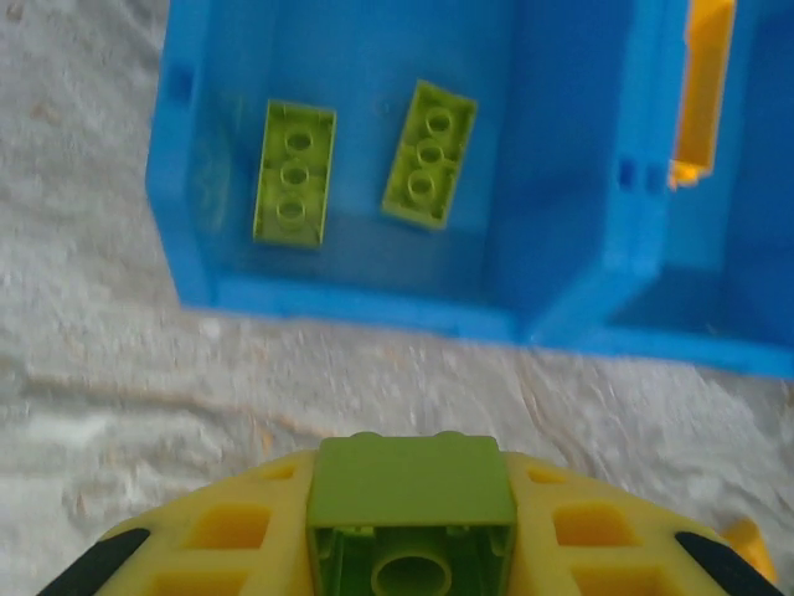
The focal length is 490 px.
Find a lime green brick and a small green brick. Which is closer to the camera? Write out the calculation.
Lime green brick: at (299, 130), depth ≈ 22.2 cm
Small green brick: at (412, 515), depth ≈ 6.6 cm
Compare the depths: 6.6 < 22.2
Closer to the camera: small green brick
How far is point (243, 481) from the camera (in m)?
0.076
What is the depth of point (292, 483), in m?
0.077
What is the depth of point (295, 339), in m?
0.252
